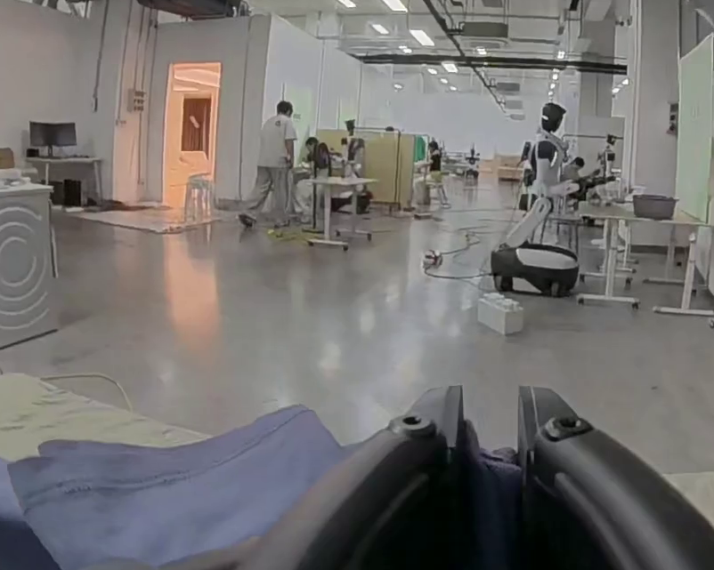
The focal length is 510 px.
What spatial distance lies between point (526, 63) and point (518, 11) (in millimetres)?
1247

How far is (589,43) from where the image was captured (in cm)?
642.3

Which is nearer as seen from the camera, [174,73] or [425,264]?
[425,264]

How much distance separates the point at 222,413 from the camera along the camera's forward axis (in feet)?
7.186

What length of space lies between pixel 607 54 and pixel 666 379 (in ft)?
20.280

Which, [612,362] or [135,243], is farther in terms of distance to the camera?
[135,243]

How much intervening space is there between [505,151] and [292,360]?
567.4 centimetres

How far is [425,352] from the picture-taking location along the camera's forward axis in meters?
2.889

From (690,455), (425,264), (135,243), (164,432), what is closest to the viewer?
(164,432)

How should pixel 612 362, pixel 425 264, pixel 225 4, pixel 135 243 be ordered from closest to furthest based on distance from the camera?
pixel 612 362
pixel 425 264
pixel 135 243
pixel 225 4

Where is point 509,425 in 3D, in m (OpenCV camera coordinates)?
(0.621, 0.623, 2.072)

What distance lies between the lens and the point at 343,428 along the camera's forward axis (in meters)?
2.108

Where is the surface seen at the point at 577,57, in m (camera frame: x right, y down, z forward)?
(3.310, -3.478, 6.642)

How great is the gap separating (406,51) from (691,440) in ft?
23.282

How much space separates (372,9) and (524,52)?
260.1cm

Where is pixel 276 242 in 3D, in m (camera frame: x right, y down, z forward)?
(-0.973, -0.484, 6.070)

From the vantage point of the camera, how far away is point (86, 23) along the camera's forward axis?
6982 mm

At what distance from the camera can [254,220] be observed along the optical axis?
22.409ft

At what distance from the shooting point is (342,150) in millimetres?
7401

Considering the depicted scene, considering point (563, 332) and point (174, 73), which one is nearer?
point (563, 332)

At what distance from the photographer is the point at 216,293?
155.17 inches

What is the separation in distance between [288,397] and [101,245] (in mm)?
3864

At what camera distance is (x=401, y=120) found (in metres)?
7.502
